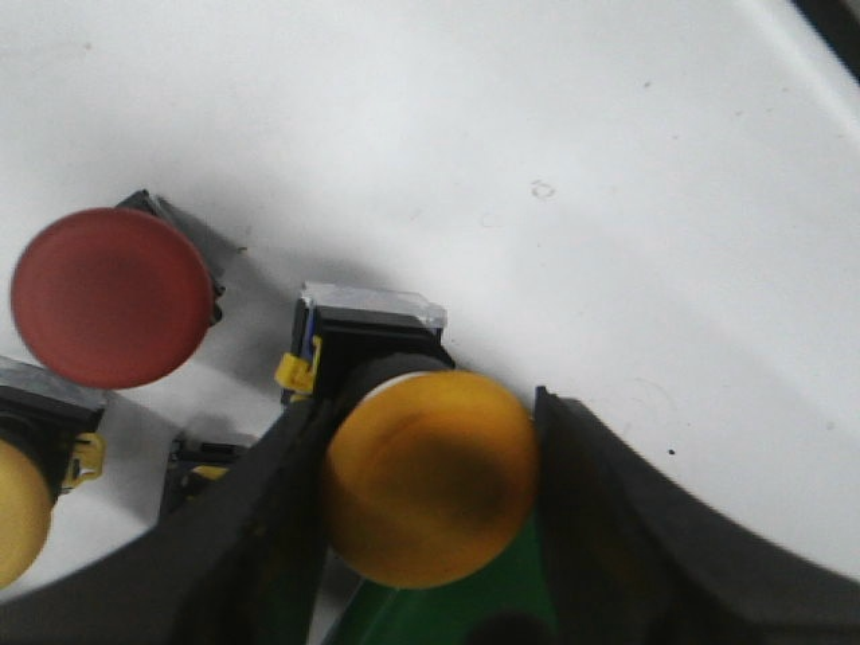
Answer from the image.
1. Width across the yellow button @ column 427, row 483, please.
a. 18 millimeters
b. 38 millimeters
b
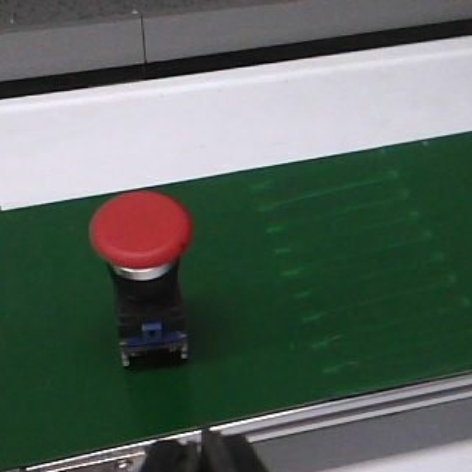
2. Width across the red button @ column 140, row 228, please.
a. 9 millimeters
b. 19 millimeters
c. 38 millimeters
c
